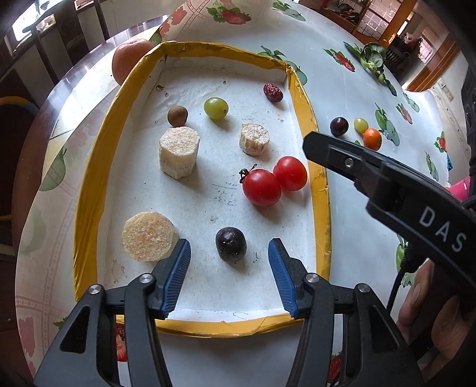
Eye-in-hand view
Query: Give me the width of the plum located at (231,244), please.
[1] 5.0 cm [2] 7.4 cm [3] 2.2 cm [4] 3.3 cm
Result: [3]
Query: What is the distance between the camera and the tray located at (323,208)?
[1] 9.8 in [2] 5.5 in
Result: [2]
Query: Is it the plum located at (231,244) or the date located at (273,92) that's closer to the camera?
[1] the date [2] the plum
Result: [2]
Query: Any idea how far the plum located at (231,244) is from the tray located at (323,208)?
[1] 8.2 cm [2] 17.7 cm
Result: [1]
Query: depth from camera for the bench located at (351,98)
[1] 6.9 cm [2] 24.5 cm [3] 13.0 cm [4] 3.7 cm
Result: [2]
